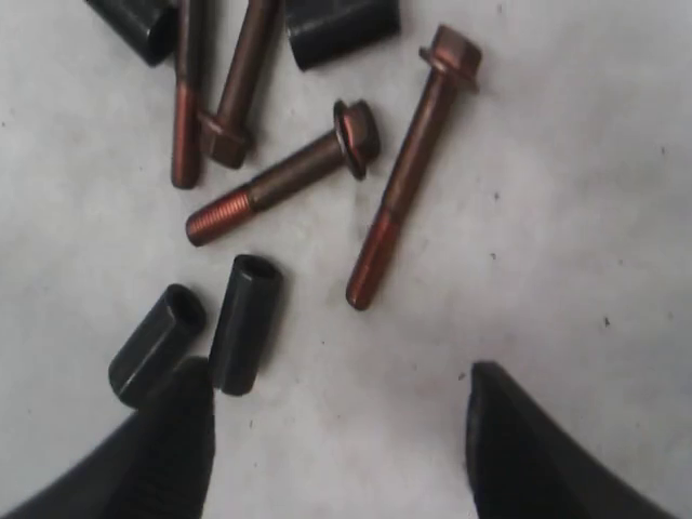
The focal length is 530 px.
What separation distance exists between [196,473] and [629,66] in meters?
0.141

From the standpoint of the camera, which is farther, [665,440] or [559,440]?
[665,440]

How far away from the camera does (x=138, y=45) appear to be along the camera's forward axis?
0.166 m

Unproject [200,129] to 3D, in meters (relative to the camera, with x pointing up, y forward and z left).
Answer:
(0.034, 0.172, 0.049)

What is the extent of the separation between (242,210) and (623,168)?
0.366 feet

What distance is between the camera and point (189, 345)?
0.631 ft

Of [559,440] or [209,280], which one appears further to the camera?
[209,280]

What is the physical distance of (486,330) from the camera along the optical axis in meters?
0.169

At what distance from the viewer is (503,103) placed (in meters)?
0.150

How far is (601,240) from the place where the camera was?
0.154 metres

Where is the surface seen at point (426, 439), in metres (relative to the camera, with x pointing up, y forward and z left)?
(-0.070, 0.186, -0.025)

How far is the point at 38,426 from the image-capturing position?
22.1 cm

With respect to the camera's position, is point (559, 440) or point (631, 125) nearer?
point (559, 440)

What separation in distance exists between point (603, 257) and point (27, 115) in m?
0.193

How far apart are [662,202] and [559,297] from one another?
38 millimetres

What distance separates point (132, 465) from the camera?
0.082 meters

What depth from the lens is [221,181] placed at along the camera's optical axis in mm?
179

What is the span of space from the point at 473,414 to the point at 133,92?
14.4 centimetres

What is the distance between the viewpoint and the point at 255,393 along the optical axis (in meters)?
0.195

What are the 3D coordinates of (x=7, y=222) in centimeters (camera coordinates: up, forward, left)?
(0.5, 20.0, 12.8)

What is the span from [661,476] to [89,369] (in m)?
0.204
